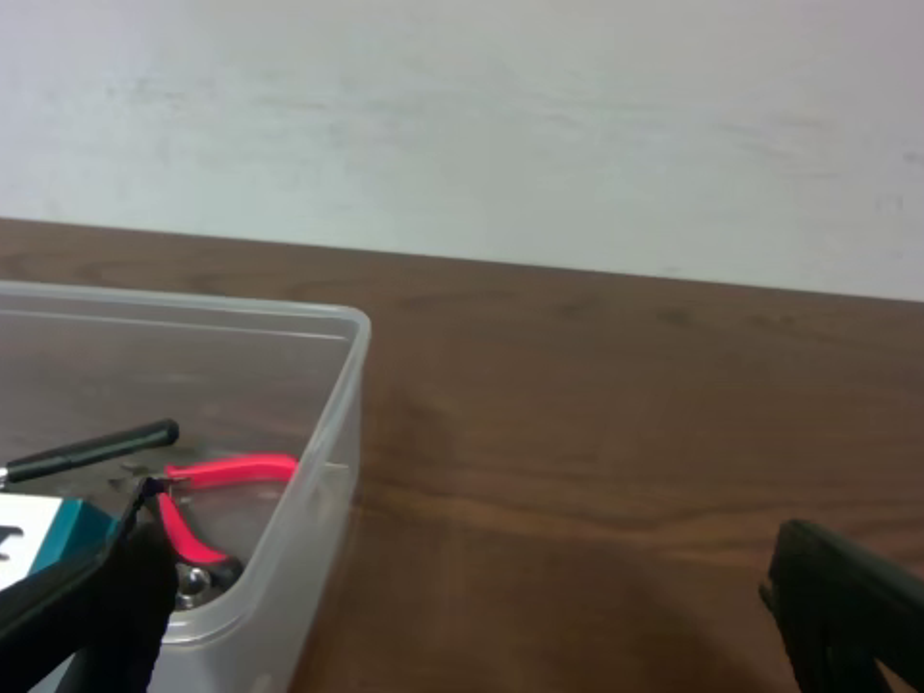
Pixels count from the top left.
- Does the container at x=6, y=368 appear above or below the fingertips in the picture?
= above
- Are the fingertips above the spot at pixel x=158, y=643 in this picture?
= yes
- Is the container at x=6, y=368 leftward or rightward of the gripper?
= left
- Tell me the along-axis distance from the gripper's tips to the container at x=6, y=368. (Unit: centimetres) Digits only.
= 24.1
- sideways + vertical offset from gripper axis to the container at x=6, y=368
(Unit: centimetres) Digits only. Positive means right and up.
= -26.4, -8.8
